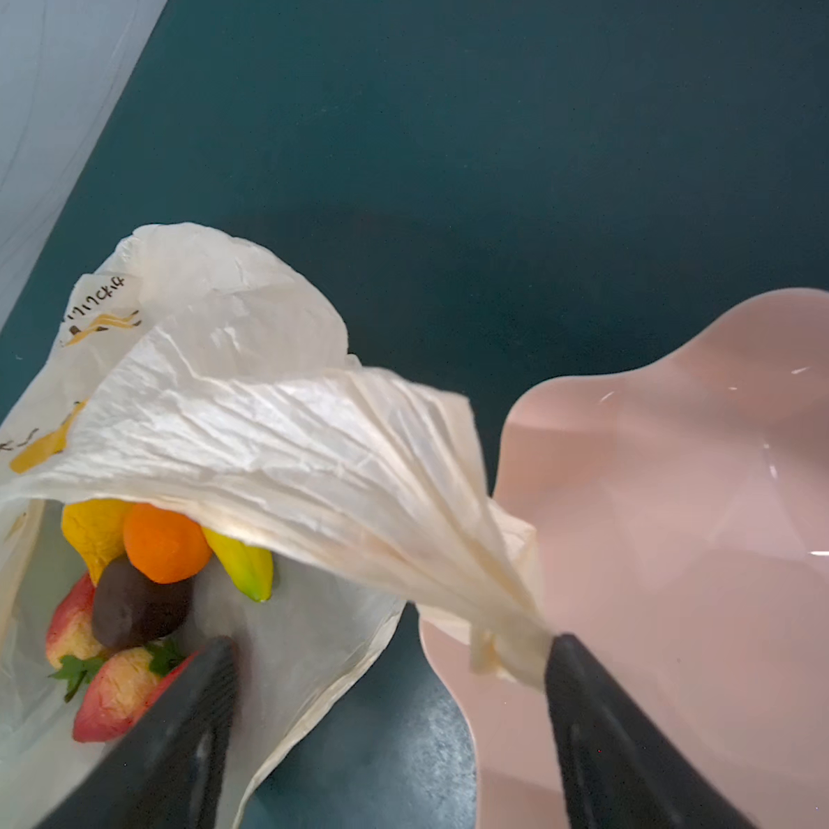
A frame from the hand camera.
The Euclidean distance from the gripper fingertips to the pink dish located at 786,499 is 19.8 centimetres.
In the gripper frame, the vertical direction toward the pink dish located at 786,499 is down.
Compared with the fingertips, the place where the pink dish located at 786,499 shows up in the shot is higher.
